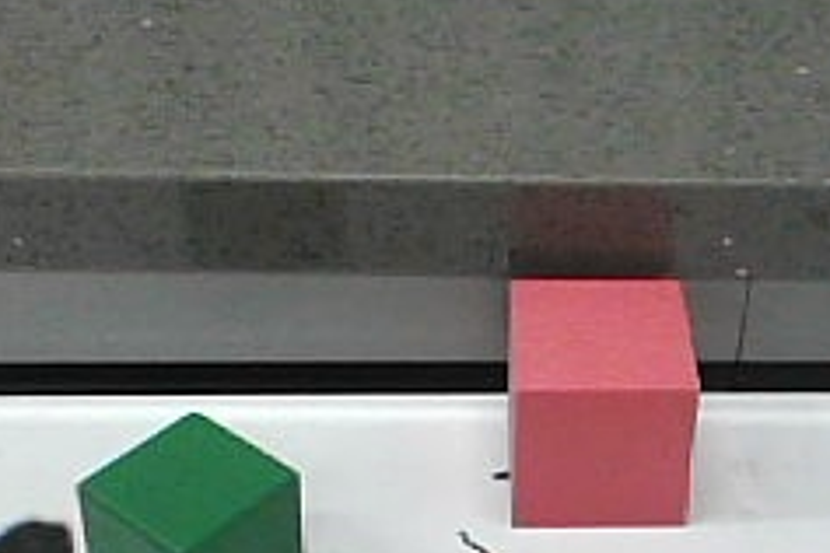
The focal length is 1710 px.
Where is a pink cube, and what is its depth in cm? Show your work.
Position in the image: (604, 390)
Endpoints: (605, 281), (605, 523)
Apparent size = 523 − 281 = 242 px
Real size ≈ 8.1 cm
Distance from the camera = focal length × real size / apparent size = 1710 × 8.1 / 242 = 57.2 cm
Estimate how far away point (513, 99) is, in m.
0.62
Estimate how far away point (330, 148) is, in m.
0.59
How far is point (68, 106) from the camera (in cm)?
60.6
